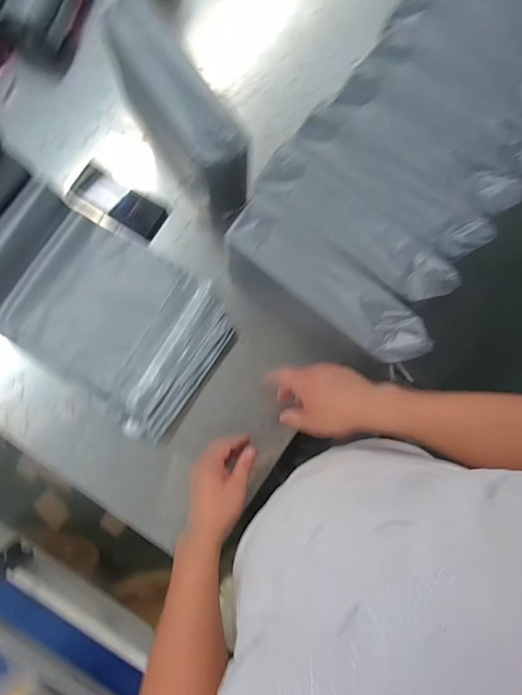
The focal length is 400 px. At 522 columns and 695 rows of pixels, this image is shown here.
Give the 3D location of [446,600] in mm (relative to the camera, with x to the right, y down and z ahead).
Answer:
(99, 136, 204)

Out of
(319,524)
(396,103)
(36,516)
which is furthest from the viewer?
(36,516)

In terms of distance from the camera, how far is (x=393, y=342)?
1.835 ft

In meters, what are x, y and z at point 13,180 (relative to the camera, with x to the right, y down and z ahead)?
(-0.415, -0.277, 0.673)

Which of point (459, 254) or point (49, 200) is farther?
point (49, 200)

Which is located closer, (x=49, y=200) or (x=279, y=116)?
(x=49, y=200)

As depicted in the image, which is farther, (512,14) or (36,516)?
(36,516)

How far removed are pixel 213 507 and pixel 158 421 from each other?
7.63 inches

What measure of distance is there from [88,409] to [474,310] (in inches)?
63.14

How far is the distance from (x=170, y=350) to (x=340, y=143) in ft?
1.344

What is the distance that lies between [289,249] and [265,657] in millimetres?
478

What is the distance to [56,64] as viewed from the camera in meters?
0.757

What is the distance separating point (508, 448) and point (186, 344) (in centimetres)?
46.4

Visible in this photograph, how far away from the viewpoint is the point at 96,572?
111.7 centimetres

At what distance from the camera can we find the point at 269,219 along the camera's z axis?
58.2cm

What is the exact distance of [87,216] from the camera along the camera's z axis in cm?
70.2

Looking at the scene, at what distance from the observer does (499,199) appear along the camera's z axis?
23.64 inches

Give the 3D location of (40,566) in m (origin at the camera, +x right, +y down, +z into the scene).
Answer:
(-0.441, 0.438, 0.737)

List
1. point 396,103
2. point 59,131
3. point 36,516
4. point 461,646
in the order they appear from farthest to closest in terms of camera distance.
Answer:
point 36,516 > point 59,131 > point 396,103 > point 461,646

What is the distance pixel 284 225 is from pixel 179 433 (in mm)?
357

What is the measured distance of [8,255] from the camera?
0.642m

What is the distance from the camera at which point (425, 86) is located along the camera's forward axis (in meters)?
0.659

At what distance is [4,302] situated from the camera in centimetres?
63.0
